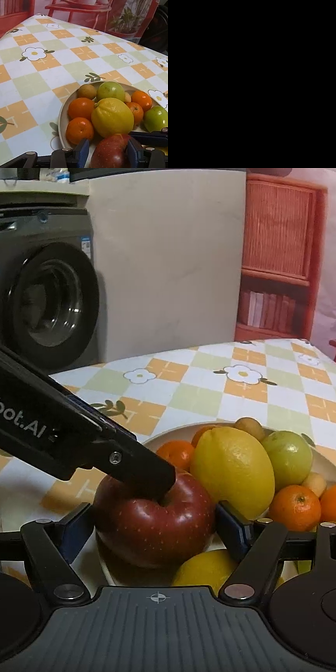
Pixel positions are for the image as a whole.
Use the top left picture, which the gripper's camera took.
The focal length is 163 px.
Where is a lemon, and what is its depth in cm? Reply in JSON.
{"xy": [112, 117], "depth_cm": 19.7}
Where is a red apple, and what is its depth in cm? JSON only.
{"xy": [110, 161], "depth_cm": 13.8}
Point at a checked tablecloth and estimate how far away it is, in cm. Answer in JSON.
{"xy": [28, 79], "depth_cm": 27.1}
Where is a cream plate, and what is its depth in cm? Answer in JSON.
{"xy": [61, 118], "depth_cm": 21.3}
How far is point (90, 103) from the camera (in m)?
0.23
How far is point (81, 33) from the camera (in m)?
0.46
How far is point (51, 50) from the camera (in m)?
0.35
